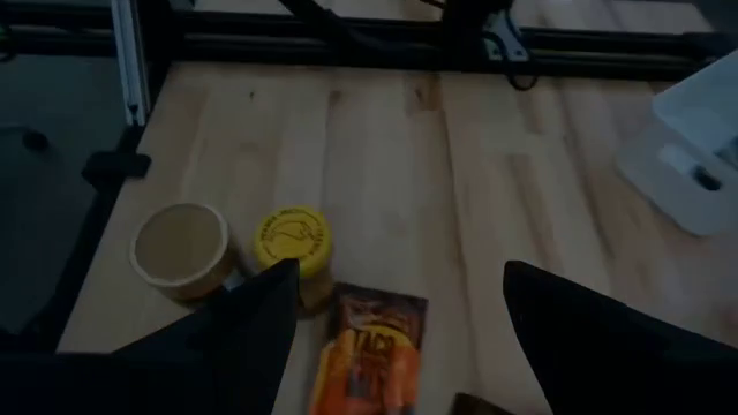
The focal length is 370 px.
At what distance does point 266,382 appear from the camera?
0.08m

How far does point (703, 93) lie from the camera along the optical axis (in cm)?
42.0

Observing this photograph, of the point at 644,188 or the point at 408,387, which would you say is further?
the point at 644,188

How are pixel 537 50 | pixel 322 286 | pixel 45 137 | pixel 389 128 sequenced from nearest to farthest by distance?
1. pixel 322 286
2. pixel 389 128
3. pixel 537 50
4. pixel 45 137

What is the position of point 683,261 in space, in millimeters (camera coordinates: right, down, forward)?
(304, 51, 361)

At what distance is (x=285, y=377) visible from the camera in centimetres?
29.1

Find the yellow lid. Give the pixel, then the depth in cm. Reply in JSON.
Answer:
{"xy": [294, 235], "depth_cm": 23.3}

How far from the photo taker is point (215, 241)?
0.761 ft

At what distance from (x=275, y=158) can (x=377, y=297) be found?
0.609ft

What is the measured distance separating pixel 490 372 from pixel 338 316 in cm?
13.1

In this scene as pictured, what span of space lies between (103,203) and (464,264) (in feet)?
1.16

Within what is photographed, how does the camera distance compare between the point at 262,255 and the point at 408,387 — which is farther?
the point at 408,387

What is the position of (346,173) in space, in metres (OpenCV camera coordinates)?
(-0.025, -0.037, 0.394)

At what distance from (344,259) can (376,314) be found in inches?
2.33

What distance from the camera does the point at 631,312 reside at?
72mm

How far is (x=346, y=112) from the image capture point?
43.8cm

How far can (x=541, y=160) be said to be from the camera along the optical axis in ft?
1.36

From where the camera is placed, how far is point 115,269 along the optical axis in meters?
0.33
